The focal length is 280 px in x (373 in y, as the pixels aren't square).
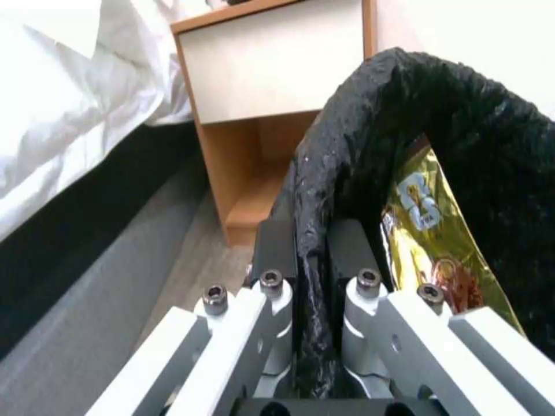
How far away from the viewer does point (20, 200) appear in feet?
1.180

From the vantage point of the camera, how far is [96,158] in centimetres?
44.8

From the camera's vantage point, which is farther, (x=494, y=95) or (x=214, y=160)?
(x=214, y=160)

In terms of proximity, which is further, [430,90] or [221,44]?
[221,44]

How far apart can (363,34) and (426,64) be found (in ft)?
1.221

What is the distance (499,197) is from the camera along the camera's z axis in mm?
193

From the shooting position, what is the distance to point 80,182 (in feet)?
1.560

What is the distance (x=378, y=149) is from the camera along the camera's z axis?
158mm

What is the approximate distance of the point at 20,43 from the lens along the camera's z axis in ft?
1.152

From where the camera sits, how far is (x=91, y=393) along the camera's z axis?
0.502 meters

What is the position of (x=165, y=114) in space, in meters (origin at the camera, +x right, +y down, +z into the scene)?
(-0.252, -0.160, 0.623)

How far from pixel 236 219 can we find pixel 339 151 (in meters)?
0.660

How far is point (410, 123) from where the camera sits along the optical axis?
6.48 inches

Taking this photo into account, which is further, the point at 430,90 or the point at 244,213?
the point at 244,213

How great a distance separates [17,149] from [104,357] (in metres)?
0.322

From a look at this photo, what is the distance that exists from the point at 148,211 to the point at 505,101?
68.1cm

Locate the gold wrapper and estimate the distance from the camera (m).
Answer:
[433,231], 0.183 m

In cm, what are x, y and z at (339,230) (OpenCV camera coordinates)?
(2.5, 0.6, 11.7)
